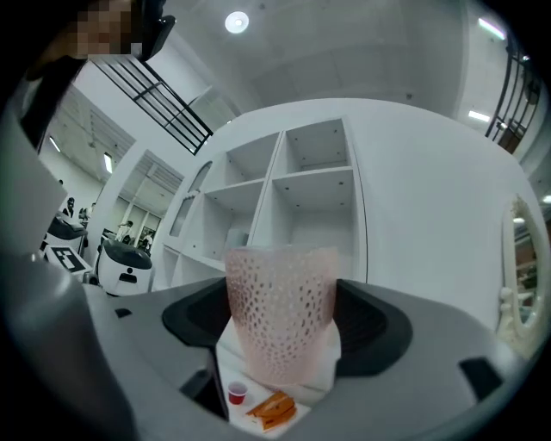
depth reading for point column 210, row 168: 28.0 inches
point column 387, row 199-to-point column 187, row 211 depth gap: 8.7 inches
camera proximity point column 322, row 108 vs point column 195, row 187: Point column 195, row 187
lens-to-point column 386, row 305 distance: 1.5 inches
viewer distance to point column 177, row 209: 27.8 inches
